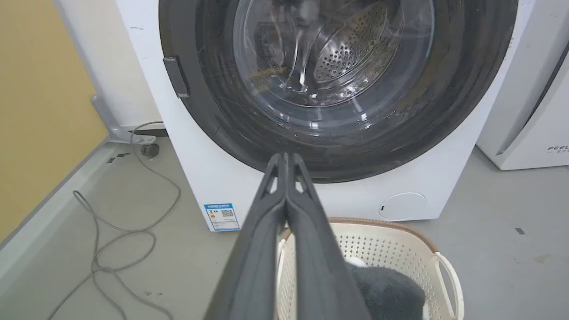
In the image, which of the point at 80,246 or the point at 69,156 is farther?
the point at 69,156

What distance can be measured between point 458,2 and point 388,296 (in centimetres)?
46.2

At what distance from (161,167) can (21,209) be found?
1.328ft

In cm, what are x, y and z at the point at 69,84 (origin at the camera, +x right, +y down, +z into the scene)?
(-74.3, -26.1, 82.9)

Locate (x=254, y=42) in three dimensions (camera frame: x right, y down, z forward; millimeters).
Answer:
(-49, -191, 392)

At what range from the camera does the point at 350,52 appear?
0.421 metres

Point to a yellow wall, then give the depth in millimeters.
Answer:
[21,96], 683 millimeters

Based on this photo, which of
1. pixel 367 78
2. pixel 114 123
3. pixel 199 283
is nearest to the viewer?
pixel 367 78

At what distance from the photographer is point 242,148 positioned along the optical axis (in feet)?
1.488

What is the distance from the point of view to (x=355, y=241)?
549 mm

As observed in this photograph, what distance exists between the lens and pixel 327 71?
44.2cm

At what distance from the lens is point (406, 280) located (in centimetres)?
44.0

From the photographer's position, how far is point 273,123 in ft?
1.505

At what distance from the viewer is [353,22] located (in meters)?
0.388

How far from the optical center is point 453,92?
0.373 meters

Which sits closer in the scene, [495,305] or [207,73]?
[207,73]

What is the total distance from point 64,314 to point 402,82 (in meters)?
0.893

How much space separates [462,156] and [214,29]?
0.533m

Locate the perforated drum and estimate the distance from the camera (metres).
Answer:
(354, 46), 0.414 metres
